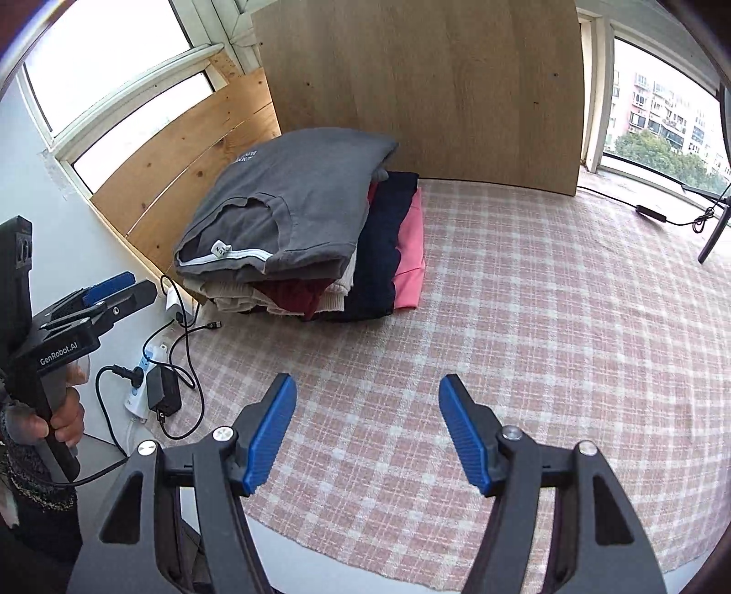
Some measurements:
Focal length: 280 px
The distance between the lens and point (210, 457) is 6 cm.
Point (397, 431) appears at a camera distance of 27 cm.
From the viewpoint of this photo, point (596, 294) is 27 cm away.
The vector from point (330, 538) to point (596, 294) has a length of 43 cm.
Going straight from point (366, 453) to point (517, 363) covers 19 cm.
